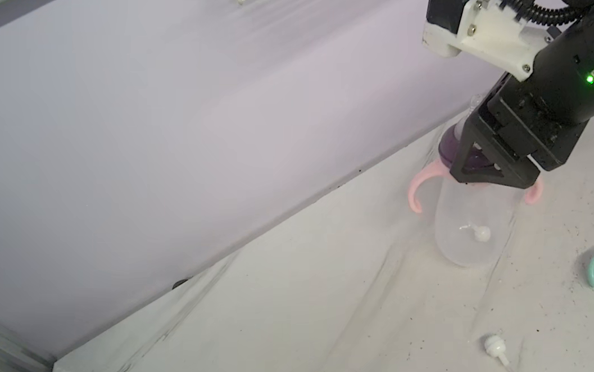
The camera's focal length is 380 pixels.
<question>Please compare the point at (547,352) and the point at (363,58) and say which is nearer to the camera.
Options: the point at (547,352) | the point at (363,58)</question>
<answer>the point at (547,352)</answer>
<question>Which is further off, the point at (499,316) or the point at (513,66)?
Options: the point at (499,316) | the point at (513,66)</question>
<answer>the point at (499,316)</answer>
<question>State how much farther from the camera the point at (157,294) is than the point at (90,66).
Options: 36 cm | 8 cm | 17 cm | 75 cm</question>
<answer>17 cm</answer>
<question>I need the actual distance from the point at (90,66) to the point at (513,66), not the on-screen one.
Options: 44 cm | 213 cm | 97 cm | 468 cm</question>
<answer>44 cm</answer>
<question>From the camera, how far is the point at (149,237)?
Options: 13 cm | 6 cm | 60 cm | 28 cm</question>
<answer>60 cm</answer>
<question>From the point at (363,58), how far is the point at (149,237)?
Options: 143 cm | 21 cm | 76 cm | 40 cm</question>
<answer>40 cm</answer>
